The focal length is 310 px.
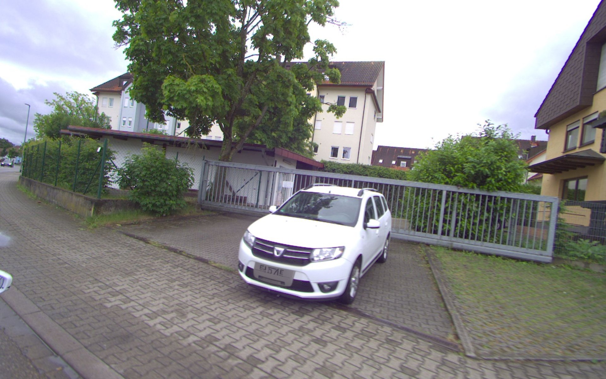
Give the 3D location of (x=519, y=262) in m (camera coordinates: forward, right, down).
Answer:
(7.82, 5.41, 1.57)

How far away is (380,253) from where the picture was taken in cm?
595

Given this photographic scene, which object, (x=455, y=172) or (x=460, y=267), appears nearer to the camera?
(x=460, y=267)

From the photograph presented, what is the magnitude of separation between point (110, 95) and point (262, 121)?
48.3m

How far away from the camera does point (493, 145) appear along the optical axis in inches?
336

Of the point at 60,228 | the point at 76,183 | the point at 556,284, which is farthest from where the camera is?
the point at 76,183

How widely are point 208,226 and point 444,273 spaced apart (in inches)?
249

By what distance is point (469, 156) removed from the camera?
343 inches

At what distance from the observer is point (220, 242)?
24.2 ft

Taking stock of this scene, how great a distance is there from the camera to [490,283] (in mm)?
5725

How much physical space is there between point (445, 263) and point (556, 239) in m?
4.13

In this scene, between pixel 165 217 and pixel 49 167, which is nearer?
pixel 165 217

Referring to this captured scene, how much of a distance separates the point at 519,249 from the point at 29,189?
1854 centimetres

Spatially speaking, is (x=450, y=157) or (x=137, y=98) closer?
(x=450, y=157)

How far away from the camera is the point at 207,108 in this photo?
8037mm

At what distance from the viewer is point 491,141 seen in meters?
8.21

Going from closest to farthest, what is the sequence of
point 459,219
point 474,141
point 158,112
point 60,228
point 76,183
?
1. point 60,228
2. point 459,219
3. point 474,141
4. point 76,183
5. point 158,112

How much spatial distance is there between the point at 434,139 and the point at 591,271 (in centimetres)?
498

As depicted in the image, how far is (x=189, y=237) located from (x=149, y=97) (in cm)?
580

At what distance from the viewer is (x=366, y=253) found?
4745mm

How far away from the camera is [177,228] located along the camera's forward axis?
848cm

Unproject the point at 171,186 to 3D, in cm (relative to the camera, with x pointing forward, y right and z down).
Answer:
(879, -375, -31)

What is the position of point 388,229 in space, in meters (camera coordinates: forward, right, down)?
(6.38, 1.71, 0.62)
